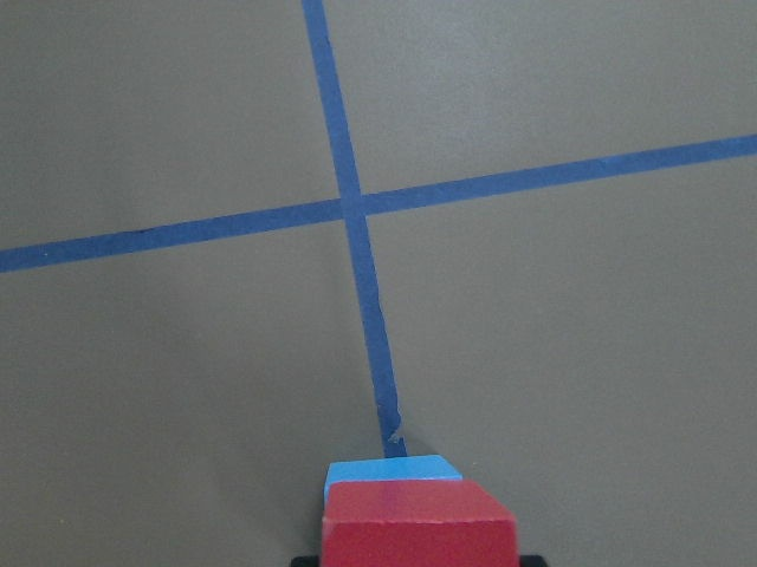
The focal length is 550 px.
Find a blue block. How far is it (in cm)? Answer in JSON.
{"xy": [432, 466], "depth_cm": 22.1}
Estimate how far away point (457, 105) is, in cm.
26.2
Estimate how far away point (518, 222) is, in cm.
25.6
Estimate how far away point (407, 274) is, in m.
0.249
